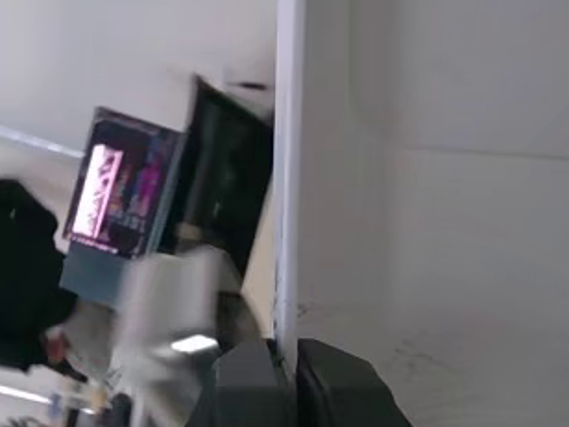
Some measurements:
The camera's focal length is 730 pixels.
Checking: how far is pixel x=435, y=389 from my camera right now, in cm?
About 12.3 centimetres.
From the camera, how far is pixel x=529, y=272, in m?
About 0.134 metres.
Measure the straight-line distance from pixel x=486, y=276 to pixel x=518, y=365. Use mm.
About 16 millimetres.
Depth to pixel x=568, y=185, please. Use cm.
About 14.1 centimetres.
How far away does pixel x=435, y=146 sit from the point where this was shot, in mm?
About 138 millimetres.
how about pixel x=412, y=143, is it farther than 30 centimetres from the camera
No.
